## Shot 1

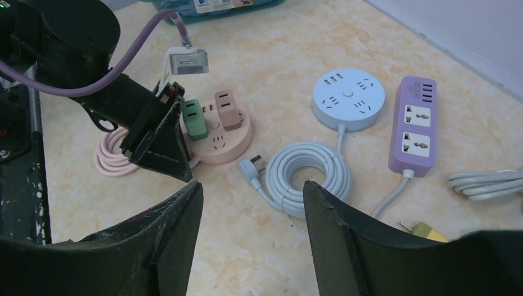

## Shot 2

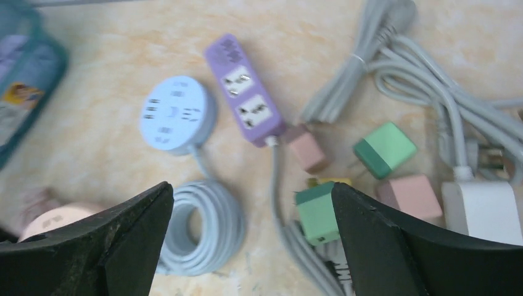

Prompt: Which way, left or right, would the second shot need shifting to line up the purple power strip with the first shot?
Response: right

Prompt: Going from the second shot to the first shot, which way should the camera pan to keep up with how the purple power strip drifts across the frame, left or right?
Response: right

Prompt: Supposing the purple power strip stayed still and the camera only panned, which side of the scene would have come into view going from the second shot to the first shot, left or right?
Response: left

